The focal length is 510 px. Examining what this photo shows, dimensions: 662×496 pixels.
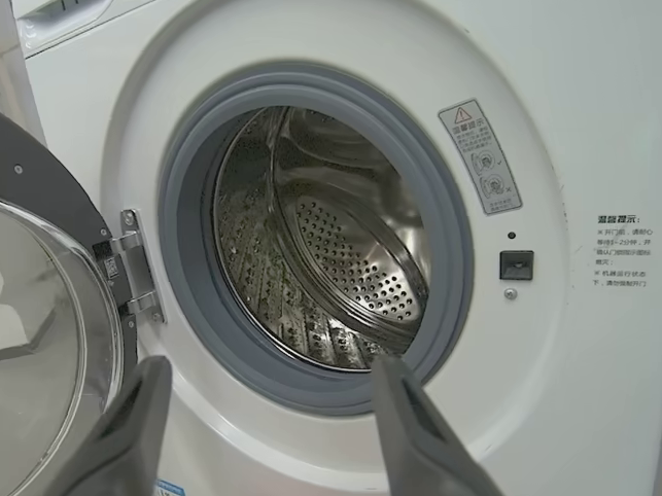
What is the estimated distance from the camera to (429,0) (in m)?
0.353

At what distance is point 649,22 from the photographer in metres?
0.308

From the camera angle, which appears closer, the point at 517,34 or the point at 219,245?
the point at 517,34

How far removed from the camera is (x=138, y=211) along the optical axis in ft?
1.813

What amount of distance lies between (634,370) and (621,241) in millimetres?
87

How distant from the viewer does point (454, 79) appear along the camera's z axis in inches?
14.70

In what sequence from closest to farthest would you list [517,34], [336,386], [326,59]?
[517,34] → [326,59] → [336,386]

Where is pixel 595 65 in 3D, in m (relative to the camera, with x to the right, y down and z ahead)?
(0.144, -0.099, 0.323)

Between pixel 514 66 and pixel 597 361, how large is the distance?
19.7 centimetres

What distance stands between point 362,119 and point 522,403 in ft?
0.806

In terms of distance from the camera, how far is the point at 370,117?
0.405 m

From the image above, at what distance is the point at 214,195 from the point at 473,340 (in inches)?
12.11

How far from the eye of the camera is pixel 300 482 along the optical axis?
0.518 metres

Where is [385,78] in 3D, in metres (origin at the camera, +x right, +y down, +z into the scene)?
(0.035, -0.118, 0.395)

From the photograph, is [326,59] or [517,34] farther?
[326,59]

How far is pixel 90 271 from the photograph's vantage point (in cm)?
50.4

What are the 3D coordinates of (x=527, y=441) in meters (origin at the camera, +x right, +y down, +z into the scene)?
(0.149, 0.148, 0.393)

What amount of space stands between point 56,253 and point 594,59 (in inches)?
17.85

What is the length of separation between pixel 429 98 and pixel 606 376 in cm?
22.3

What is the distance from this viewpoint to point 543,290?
38.0 cm

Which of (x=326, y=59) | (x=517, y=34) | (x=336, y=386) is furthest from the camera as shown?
(x=336, y=386)

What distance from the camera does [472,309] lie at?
1.343ft
